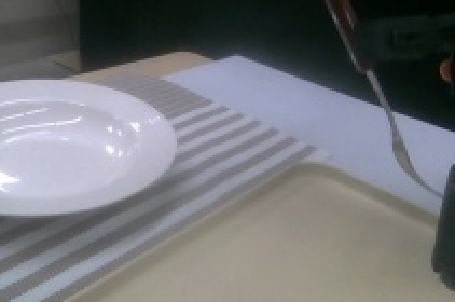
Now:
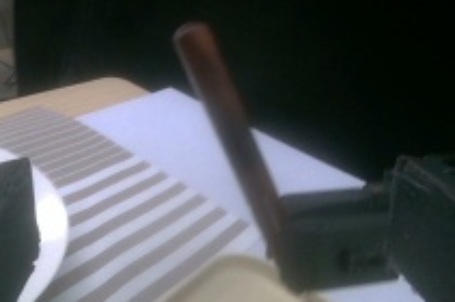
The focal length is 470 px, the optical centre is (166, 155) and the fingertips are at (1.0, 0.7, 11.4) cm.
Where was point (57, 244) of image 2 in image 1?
[168, 154]
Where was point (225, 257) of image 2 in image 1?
[301, 164]
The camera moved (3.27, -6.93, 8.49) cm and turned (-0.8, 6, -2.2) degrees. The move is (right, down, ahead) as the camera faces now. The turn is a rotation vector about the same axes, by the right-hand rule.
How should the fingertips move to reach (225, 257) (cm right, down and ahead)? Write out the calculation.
Same point in image 1: (301, 164)
Lens distortion: small
Corrected for the turn = (301, 164) rotated by (0.8, -6, 2.2) degrees = (249, 161)
Disparity in y = 161 - 257 = -96 px
Pixels from centre = 161 - 155 = 6 px
Depth = (focal length · move down - pixels from centre · move ahead) / disparity = (470 · (-6.93) - 6 · 8.49) / (-96) = (-3257.1 - 50.94) / (-96) = -3308.04 / (-96) = 34.5 cm
Right of the camera = (x - centre x) · depth / focal length = (225 - 166) · 34.5 / 470 = 4.3 cm
Down from the camera = (y - centre y) · depth / focal length = (257 - 155) · 34.5 / 470 = 7.5 cm
Offset = (right, down, depth) - fingertips = (4.3, 7.5, 34.5) - (1.0, 0.7, 11.4) = (3.3, 6.8, 23.1) cm
Between the fingers? no
